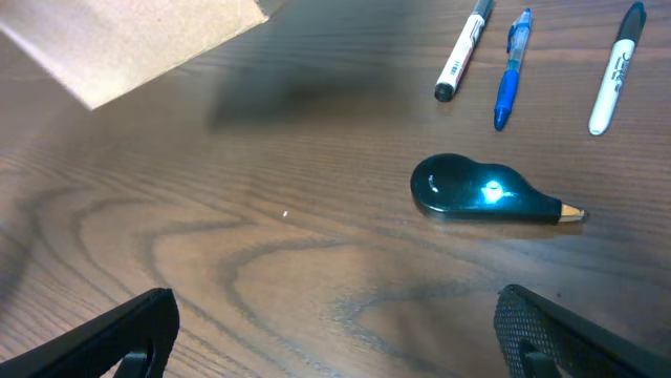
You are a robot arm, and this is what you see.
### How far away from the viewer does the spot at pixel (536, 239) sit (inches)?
7.7 in

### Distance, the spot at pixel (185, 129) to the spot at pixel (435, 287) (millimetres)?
309 mm

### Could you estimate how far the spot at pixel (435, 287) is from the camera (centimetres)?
20.0 cm

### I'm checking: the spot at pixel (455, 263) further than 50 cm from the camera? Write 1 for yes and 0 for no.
0

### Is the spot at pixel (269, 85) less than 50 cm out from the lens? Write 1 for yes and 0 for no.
1

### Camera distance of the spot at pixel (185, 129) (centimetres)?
37.4 cm

